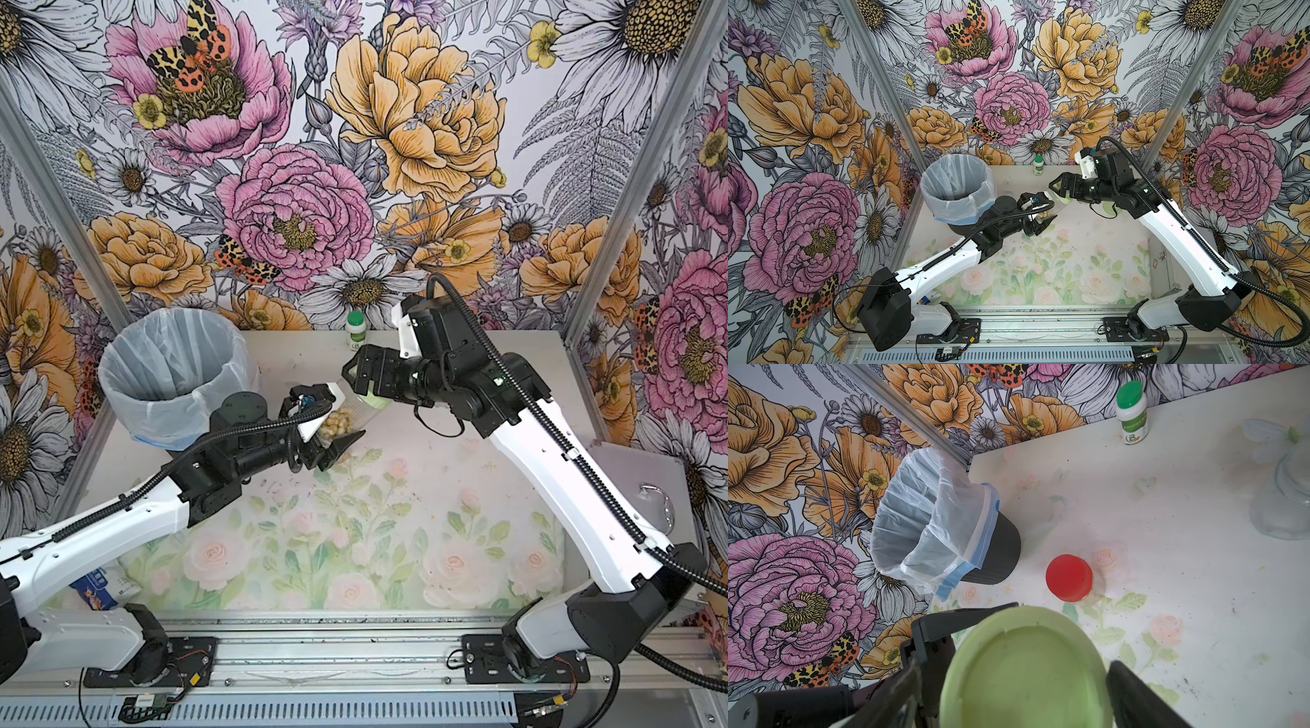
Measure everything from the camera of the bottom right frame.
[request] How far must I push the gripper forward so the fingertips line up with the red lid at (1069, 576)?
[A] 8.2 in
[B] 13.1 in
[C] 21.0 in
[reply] A
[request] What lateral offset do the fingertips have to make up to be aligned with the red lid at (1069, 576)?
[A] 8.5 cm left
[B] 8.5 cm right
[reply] B
